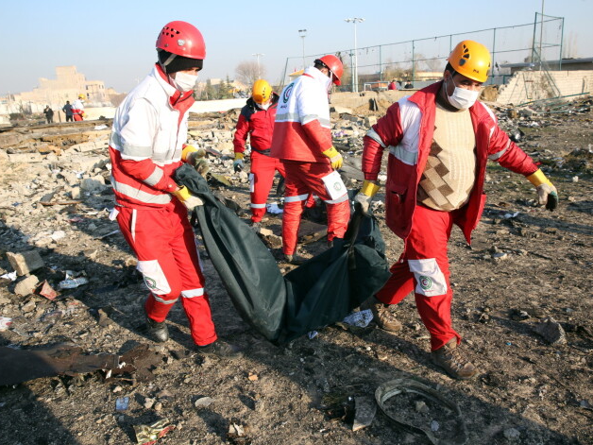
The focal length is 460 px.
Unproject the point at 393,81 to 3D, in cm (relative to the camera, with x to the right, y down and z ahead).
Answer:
(553, -804, 2601)

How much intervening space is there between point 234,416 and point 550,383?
1864 mm

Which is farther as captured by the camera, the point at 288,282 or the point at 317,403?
the point at 288,282

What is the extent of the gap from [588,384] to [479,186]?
131 cm

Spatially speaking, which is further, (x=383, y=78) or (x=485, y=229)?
(x=383, y=78)

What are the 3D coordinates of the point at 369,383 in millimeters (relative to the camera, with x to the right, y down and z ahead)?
(450, 986, 2796)

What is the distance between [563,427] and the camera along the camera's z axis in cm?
235

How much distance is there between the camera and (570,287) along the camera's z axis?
3874 millimetres

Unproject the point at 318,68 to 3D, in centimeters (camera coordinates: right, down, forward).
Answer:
(21, -148, 439)

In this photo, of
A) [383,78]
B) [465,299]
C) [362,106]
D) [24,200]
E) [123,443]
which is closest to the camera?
[123,443]

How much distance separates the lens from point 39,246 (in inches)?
217

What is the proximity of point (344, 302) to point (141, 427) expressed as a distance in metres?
1.45

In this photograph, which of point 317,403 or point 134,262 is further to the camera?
point 134,262

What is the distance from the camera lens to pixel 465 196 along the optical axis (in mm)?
2864

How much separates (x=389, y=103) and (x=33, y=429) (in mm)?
21020

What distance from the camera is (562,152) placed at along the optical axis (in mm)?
9995

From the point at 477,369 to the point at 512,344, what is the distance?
18.5 inches

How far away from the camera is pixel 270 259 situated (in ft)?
10.2

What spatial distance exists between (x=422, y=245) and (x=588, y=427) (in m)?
1.26

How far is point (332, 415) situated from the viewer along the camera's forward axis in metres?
2.53

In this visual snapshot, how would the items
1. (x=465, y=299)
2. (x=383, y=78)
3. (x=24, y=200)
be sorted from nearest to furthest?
(x=465, y=299) → (x=24, y=200) → (x=383, y=78)

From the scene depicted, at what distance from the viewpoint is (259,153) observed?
5.63 metres

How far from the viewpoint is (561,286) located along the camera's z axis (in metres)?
3.91
